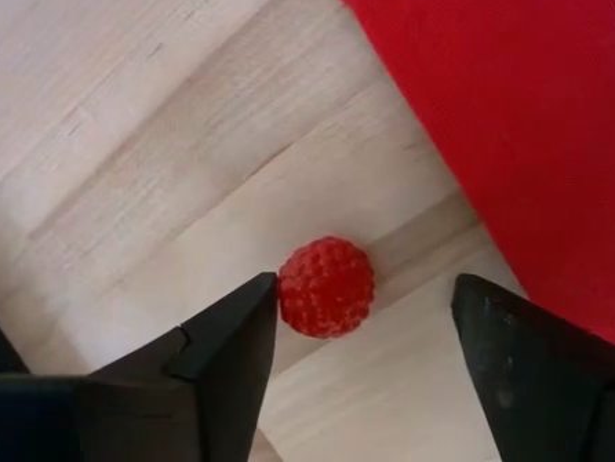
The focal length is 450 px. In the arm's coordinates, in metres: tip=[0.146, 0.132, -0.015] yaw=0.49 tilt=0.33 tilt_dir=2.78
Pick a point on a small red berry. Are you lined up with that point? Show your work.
Small red berry: at (327, 276)
Going straight down, the gripper lands at: (368, 296)
Offset right in the picture ≈ -0.007 m
Offset up in the picture ≈ 0.008 m
Picture right, in the arm's axes = (cos(yaw), sin(yaw)) = (cos(0.49), sin(0.49)) = (0.882, 0.471)
Picture up, in the arm's axes = (-sin(yaw), cos(yaw)) = (-0.471, 0.882)
Move = offset right × picture right + offset up × picture up = -0.007 × (0.882, 0.471) + 0.008 × (-0.471, 0.882) = (-0.010, 0.004) m
New position = tip + move = (0.146, 0.132) + (-0.010, 0.004) = (0.136, 0.136) m
Length of the move = √((-0.010)² + 0.004²) = 0.011 m
Lined up (within 0.02 m)? 0.011 < 0.02, so yes
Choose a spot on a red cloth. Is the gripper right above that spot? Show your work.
Red cloth: at (578, 69)
Going straight down, the gripper lands at: (368, 296)
Offset right in the picture ≈ 0.042 m
Offset up in the picture ≈ 0.051 m
Picture right, in the arm's axes = (cos(yaw), sin(yaw)) = (cos(0.49), sin(0.49)) = (0.882, 0.471)
Picture up, in the arm's axes = (-sin(yaw), cos(yaw)) = (-0.471, 0.882)
Move = offset right × picture right + offset up × picture up = 0.042 × (0.882, 0.471) + 0.051 × (-0.471, 0.882) = (0.013, 0.065) m
New position = tip + move = (0.146, 0.132) + (0.013, 0.065) = (0.159, 0.197) m
Length of the move = √(0.013² + 0.065²) = 0.066 m
Lined up (within 0.02 m)? 0.066 ≥ 0.02, so no
